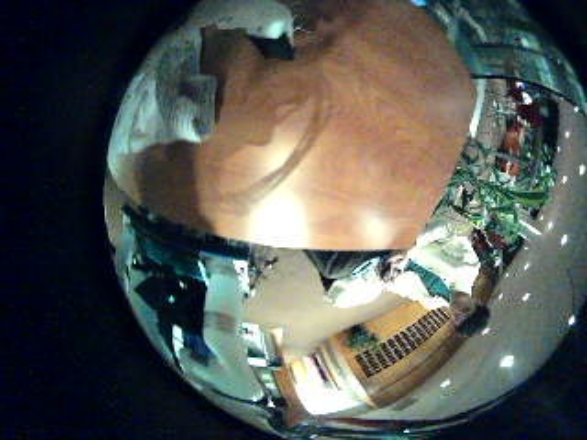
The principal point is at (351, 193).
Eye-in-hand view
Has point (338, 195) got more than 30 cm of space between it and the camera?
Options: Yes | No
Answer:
No
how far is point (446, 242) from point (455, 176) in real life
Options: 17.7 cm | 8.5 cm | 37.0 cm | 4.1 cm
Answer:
37.0 cm
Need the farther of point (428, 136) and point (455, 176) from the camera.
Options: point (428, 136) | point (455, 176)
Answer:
point (455, 176)
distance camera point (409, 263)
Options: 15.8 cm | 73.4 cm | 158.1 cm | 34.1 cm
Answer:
73.4 cm
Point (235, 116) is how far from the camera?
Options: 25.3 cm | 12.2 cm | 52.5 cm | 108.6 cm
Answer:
12.2 cm
